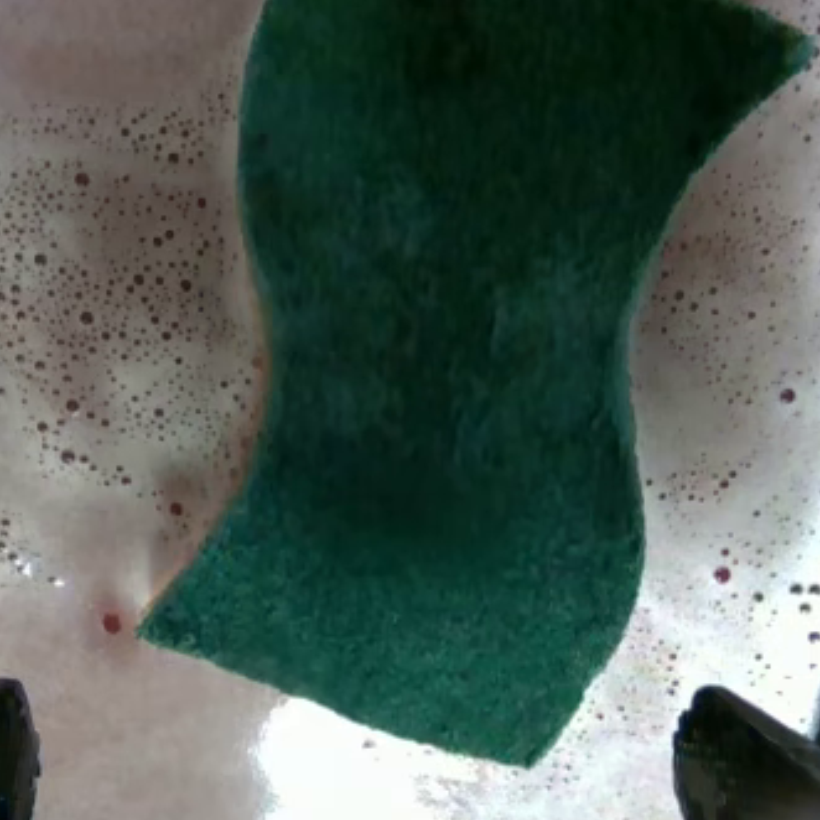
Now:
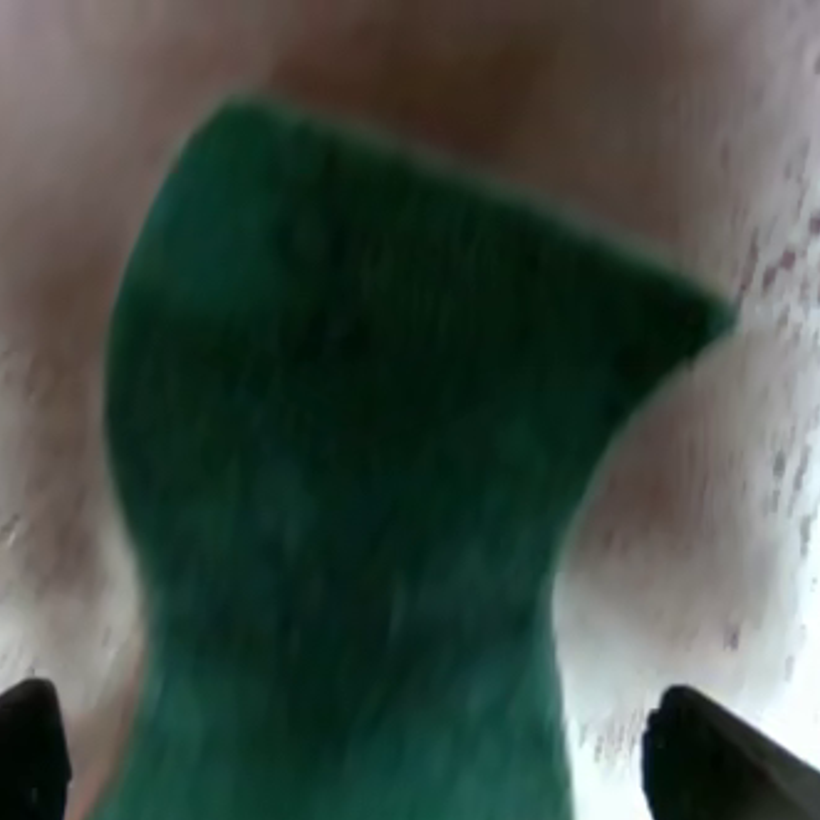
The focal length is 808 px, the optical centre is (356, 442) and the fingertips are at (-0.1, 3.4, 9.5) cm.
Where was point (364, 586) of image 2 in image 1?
[472, 294]
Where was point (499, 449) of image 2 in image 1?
[593, 175]
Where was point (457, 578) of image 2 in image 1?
[551, 296]
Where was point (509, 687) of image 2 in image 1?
[593, 405]
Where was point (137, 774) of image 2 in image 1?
[261, 482]
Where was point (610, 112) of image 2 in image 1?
out of view
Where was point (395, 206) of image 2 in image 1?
out of view
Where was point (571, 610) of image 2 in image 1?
[643, 362]
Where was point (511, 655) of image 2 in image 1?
[596, 375]
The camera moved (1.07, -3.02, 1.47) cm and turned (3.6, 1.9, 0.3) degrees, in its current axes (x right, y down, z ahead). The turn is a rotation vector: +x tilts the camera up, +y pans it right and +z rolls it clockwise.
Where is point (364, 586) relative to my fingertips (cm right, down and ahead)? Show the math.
Match in image 1: (472, 294)
Lens distortion: small
With the camera's turn undone = (472, 294) rotated by (-3.6, -1.9, -0.3) degrees = (443, 346)
Shift in y = 346 - 586 = -240 px
Pixels from centre = 346 - 442 = -96 px
Depth = (focal length × move down - pixels from centre × move ahead) / shift = (808 × (-3.02) - (-96) × 1.47) / (-240) = (-2440.16 - (-141.12)) / (-240) = -2299.04 / (-240) = 9.6 cm
Right of the camera = (x - centre x) × depth / focal length = (364 - 356) × 9.6 / 808 = 0.1 cm
Down from the camera = (y - centre y) × depth / focal length = (586 - 442) × 9.6 / 808 = 1.7 cm
Offset = (right, down, depth) - fingertips = (0.1, 1.7, 9.6) - (-0.1, 3.4, 9.5) = (0.2, -1.7, 0.1) cm
Is that point where the fingertips would close? maybe
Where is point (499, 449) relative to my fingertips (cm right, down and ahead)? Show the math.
Match in image 1: (593, 175)
Lens distortion: small
With the camera's turn undone = (593, 175) rotated by (-3.6, -1.9, -0.3) degrees = (559, 231)
Shift in y = 231 - 449 = -218 px
Pixels from centre = 231 - 442 = -211 px
Depth = (focal length × move down - pixels from centre × move ahead) / shift = (808 × (-3.02) - (-211) × 1.47) / (-218) = (-2440.16 - (-310.17)) / (-218) = -2129.99 / (-218) = 9.8 cm
Right of the camera = (x - centre x) × depth / focal length = (499 - 356) × 9.8 / 808 = 1.7 cm
Down from the camera = (y - centre y) × depth / focal length = (449 - 442) × 9.8 / 808 = 0.1 cm
Offset = (right, down, depth) - fingertips = (1.7, 0.1, 9.8) - (-0.1, 3.4, 9.5) = (1.8, -3.3, 0.3) cm
Is that point where the fingertips would close? no
